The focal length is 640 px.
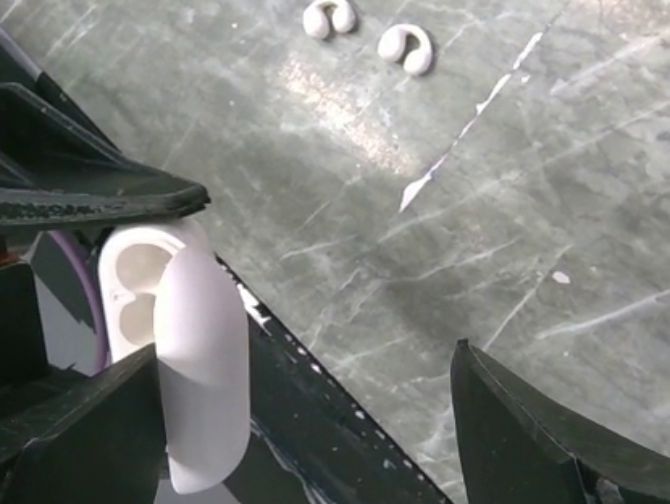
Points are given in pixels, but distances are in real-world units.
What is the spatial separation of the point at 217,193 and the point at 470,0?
185 millimetres

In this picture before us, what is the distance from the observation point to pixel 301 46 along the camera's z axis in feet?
1.184

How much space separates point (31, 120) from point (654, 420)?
28.9cm

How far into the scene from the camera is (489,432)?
11.0 centimetres

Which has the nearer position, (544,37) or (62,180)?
(62,180)

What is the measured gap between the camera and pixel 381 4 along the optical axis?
33.6 centimetres

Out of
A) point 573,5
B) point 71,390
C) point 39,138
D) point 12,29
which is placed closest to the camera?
point 71,390

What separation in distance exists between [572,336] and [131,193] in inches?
9.44

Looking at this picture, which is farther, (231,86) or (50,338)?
(50,338)

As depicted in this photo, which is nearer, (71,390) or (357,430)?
(71,390)

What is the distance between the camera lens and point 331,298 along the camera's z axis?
370 millimetres

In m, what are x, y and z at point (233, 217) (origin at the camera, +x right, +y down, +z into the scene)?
(-0.063, -0.021, 0.397)

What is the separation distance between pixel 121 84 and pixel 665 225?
33.8cm

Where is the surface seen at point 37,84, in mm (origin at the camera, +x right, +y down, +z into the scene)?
(-216, -121, 463)

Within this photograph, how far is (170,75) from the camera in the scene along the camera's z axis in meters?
0.407

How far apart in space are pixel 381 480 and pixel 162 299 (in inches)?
10.59

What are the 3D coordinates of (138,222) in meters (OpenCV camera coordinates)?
(-0.044, -0.007, 0.141)

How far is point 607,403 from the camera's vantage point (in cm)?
30.6

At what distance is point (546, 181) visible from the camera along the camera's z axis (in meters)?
0.308

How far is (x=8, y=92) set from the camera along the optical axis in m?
0.176

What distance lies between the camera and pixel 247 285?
15.68 inches

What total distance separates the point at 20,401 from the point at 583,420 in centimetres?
16.4

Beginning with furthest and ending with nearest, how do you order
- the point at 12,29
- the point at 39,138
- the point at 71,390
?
the point at 12,29 → the point at 39,138 → the point at 71,390
